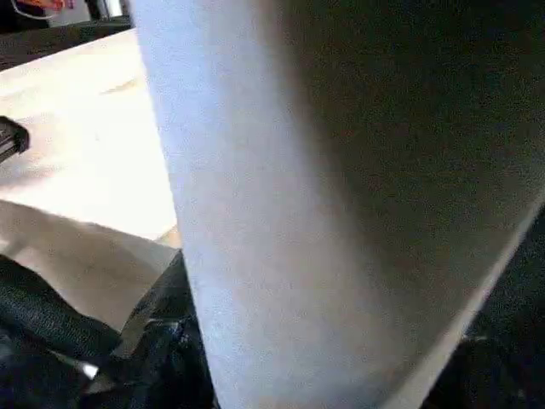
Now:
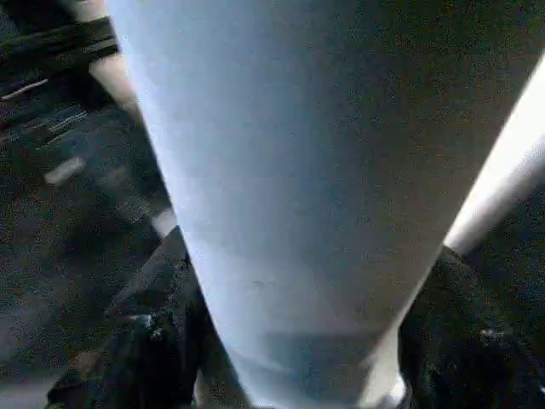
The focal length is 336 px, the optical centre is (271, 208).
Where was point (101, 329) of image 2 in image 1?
on the gripper
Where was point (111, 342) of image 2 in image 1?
on the gripper
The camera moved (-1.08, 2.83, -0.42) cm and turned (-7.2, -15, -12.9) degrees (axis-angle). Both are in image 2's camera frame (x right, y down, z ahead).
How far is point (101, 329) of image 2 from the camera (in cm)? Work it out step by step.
Match in image 1: it moves with the camera, so can't triangulate
Depth ≈ 6.3 cm
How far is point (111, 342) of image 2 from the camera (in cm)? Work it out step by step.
Match in image 1: it moves with the camera, so can't triangulate
Depth ≈ 6.2 cm
